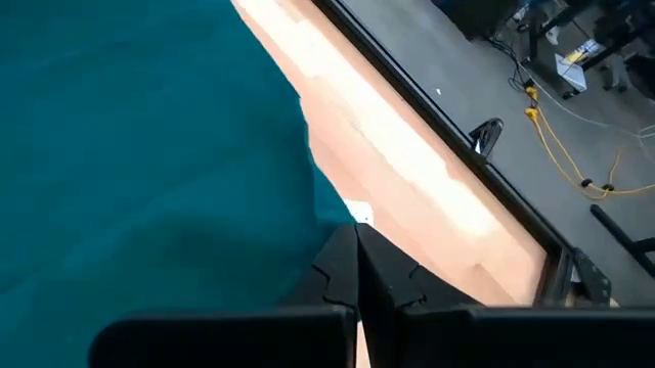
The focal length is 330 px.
> Can you tell me which is farther away, the spot at (460, 46) or the spot at (336, 137)?
1: the spot at (336, 137)
2: the spot at (460, 46)
2
> What's the distance to the spot at (495, 70) from the camera position?
1: 227 cm
2: 684 cm
3: 131 cm
4: 394 cm
1
> camera to the spot at (626, 145) distance pls
1: 132 cm
2: 537 cm
3: 1084 cm
4: 266 cm
4
> Depth reading at the spot at (501, 248)?
1: 38 cm
2: 24 cm
3: 62 cm
1
> In this picture, how far from the camera is the spot at (475, 39)?
1: 585 cm
2: 226 cm
3: 364 cm
4: 140 cm
2
> Camera distance of the spot at (490, 19)?
1: 348 cm
2: 72 cm
3: 206 cm
4: 122 cm
3
